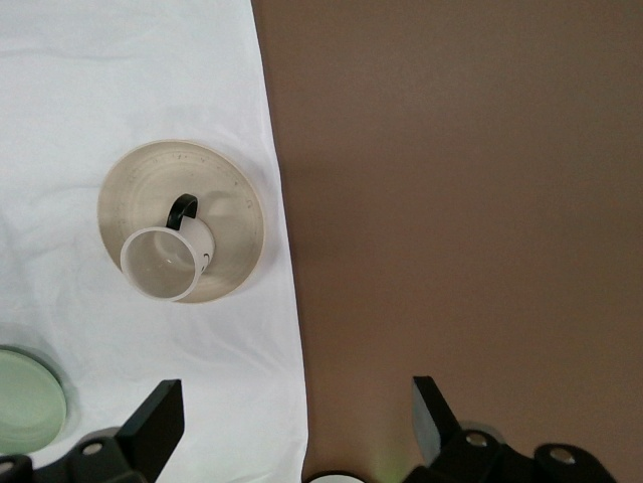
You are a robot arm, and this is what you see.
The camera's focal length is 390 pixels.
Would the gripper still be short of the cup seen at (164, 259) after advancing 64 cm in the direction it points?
No
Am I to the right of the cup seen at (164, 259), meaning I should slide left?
Yes
